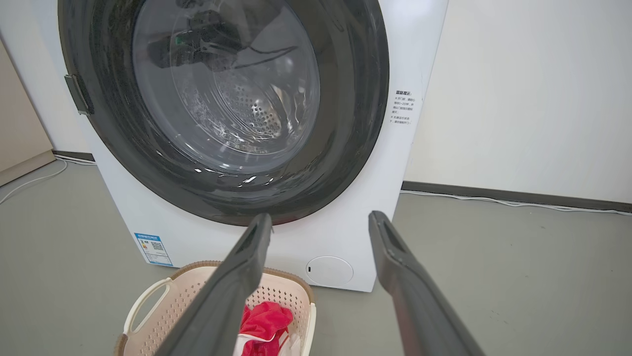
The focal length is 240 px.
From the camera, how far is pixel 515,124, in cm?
around 81.8 centimeters

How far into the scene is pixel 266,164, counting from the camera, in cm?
around 48.1 centimeters

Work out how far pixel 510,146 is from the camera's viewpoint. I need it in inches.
around 33.9 inches

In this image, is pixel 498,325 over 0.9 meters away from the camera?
no

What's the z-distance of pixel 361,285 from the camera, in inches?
around 24.8 inches

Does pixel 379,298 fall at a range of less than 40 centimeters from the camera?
no

